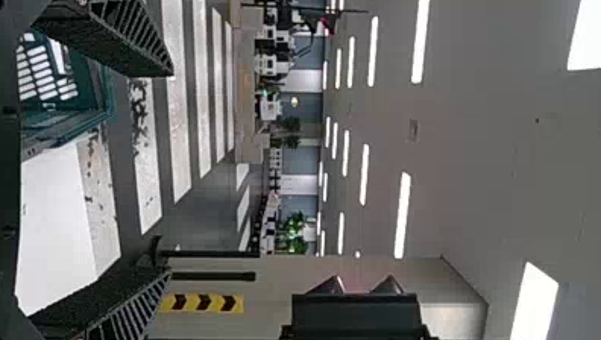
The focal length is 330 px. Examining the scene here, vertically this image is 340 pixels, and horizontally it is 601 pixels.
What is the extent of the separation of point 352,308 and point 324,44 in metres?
12.898

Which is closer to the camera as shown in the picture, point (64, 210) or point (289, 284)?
point (64, 210)

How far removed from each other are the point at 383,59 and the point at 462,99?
288.0 cm

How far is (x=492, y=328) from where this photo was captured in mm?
2488

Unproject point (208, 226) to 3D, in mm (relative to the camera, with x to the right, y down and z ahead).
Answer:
(-1281, 795, 4570)

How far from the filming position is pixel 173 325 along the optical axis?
251.7 centimetres

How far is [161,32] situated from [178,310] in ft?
7.517

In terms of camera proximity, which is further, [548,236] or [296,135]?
[296,135]

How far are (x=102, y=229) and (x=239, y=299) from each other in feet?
3.633

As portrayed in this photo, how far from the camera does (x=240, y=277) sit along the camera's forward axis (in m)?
2.458

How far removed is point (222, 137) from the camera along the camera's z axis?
537.7 centimetres

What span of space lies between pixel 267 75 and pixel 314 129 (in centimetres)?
509.9

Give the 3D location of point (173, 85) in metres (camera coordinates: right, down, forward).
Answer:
(-1.213, -0.808, 3.130)

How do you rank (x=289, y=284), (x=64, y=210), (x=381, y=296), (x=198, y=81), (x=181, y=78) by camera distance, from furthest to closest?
(x=198, y=81), (x=181, y=78), (x=289, y=284), (x=381, y=296), (x=64, y=210)

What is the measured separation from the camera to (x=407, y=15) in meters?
4.509

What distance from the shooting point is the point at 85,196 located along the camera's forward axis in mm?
1817

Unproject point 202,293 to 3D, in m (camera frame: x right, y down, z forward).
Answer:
(-0.777, 0.983, 2.588)

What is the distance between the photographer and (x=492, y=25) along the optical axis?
8.456ft

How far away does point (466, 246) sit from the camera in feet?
9.422

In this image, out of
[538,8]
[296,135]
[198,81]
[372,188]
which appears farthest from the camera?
[296,135]

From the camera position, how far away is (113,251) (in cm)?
211.4

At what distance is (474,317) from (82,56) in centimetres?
301.9

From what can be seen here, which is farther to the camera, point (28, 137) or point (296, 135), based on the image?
point (296, 135)
